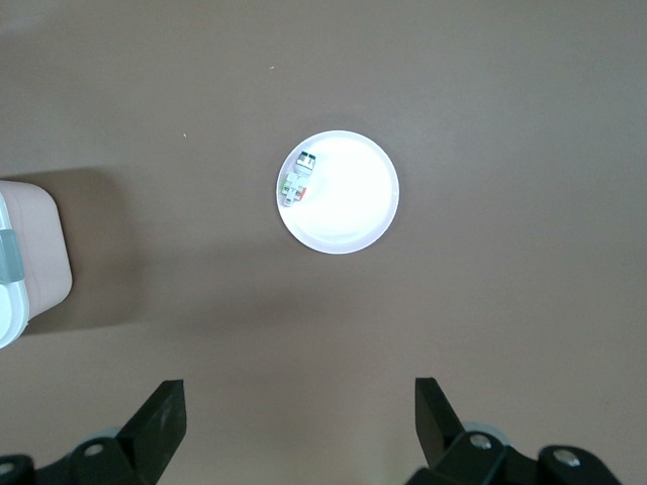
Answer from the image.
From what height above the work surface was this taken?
609 mm
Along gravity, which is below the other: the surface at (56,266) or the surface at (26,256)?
the surface at (56,266)
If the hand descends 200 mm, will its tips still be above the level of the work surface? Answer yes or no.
yes
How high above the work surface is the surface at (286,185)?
34 mm
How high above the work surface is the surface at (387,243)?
0 mm
